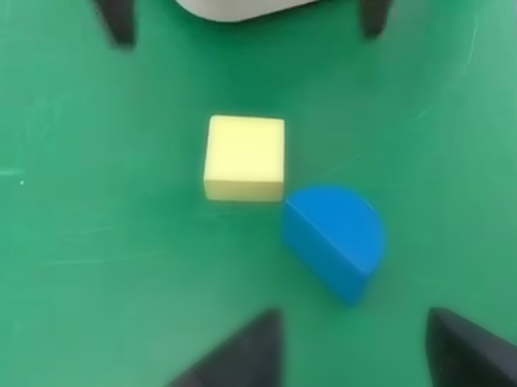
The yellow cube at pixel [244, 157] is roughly 0.030 m across.
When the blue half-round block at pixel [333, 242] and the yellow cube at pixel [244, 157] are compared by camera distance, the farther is the yellow cube.
